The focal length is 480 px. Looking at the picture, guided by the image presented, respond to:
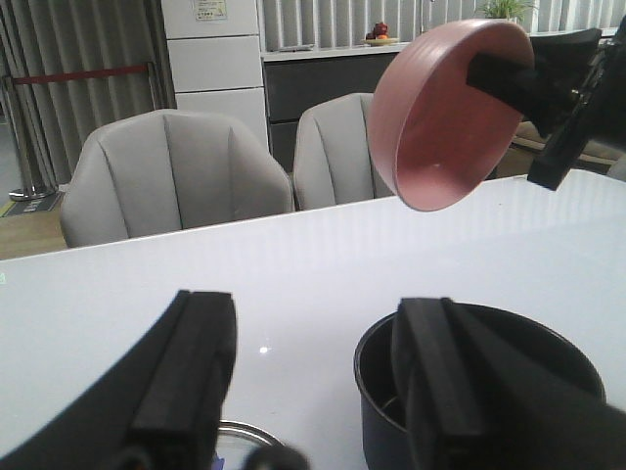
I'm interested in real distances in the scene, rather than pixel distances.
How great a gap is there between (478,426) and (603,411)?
1.8 centimetres

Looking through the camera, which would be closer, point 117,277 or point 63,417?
point 63,417

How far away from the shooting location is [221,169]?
1117 mm

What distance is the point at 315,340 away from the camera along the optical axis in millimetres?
536

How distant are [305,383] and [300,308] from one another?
0.452 feet

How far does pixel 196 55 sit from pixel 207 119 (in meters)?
2.067

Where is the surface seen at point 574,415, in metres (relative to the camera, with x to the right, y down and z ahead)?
(0.038, 0.029, 0.070)

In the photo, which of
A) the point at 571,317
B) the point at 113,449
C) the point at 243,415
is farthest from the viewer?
the point at 571,317

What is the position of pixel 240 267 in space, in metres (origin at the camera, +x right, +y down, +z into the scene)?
(-0.110, 0.081, 0.714)

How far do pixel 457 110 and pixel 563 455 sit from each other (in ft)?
1.058

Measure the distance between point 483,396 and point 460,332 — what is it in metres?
0.016

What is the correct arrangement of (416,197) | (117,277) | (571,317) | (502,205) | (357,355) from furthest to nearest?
(502,205)
(117,277)
(571,317)
(357,355)
(416,197)

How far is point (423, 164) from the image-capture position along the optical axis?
362mm

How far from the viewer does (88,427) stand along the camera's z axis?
0.065m

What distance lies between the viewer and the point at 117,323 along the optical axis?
0.593 m

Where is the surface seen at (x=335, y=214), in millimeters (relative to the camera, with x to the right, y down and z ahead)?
(39, 3, 893)

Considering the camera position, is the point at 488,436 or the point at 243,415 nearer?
the point at 488,436

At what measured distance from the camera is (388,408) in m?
0.423

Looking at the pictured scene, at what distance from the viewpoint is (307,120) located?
1.196 meters

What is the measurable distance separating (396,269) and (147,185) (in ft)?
2.131

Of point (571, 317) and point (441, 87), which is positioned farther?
point (571, 317)

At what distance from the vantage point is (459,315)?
101mm

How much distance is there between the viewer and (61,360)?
53.1cm
